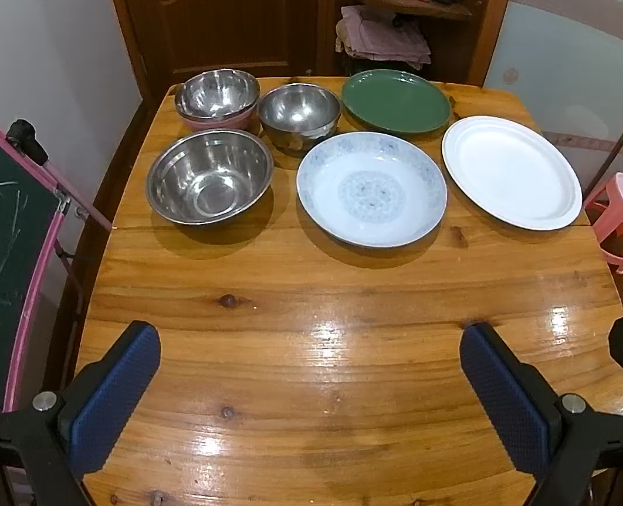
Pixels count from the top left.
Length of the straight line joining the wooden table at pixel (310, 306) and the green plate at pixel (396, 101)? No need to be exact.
37 cm
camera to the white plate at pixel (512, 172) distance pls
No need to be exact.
46 cm
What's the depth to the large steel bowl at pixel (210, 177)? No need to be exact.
44 cm
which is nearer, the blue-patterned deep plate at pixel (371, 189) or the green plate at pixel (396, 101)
The blue-patterned deep plate
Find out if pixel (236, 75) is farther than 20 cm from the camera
Yep
